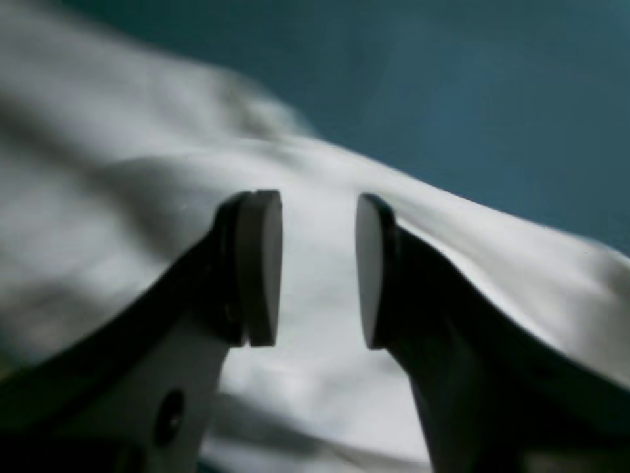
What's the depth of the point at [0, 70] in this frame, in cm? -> 28.0 cm
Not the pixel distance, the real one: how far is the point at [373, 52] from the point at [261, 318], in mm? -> 247 mm
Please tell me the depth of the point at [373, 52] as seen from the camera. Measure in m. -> 0.272 m
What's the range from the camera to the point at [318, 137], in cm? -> 25.5 cm
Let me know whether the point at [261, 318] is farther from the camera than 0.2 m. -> Nope
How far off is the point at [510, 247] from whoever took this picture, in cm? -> 21.8 cm
